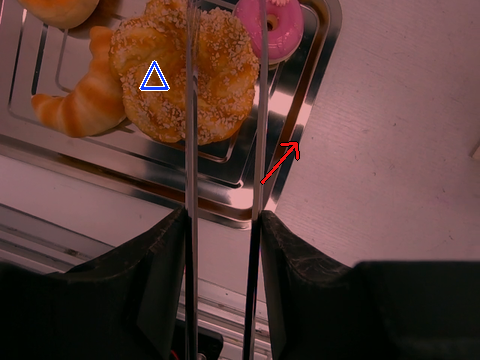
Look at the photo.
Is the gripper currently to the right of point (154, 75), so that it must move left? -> yes
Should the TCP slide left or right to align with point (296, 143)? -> right
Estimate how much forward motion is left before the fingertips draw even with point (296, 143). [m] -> roughly 0.147 metres
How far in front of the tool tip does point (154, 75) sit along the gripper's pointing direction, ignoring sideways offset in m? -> roughly 0.135 metres
